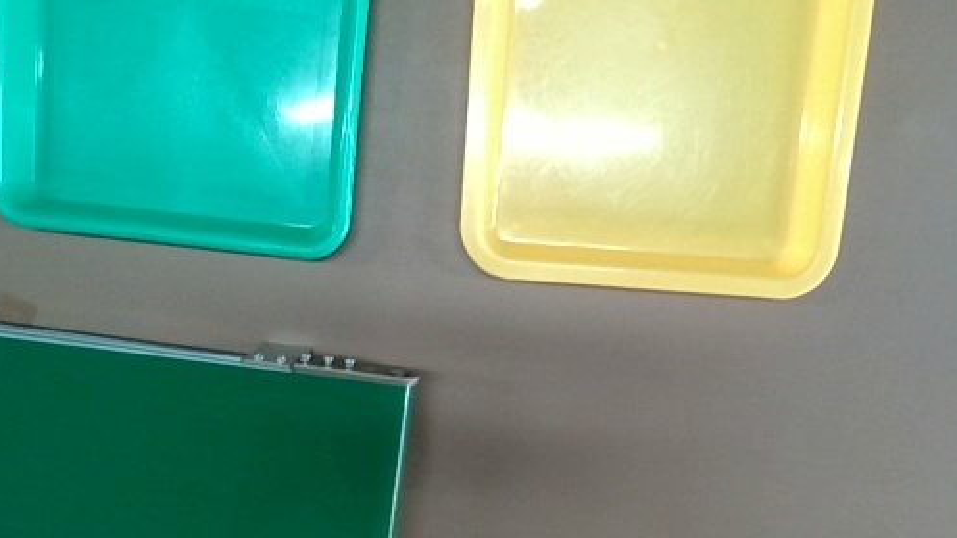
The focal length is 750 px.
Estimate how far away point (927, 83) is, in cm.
52.6
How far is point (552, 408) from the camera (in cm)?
56.2
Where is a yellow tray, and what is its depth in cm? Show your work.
Pixel: (669, 35)
Endpoints: (471, 56), (862, 81)
Apparent span = √((862 − 471)² + (81 − 56)²) = 392 px
Actual span ≈ 26.6 cm
Distance = focal length × actual span ÷ apparent span = 750 × 26.6 ÷ 392 = 50.9 cm
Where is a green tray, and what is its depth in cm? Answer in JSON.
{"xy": [173, 58], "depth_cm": 51.9}
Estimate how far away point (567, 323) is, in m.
0.552
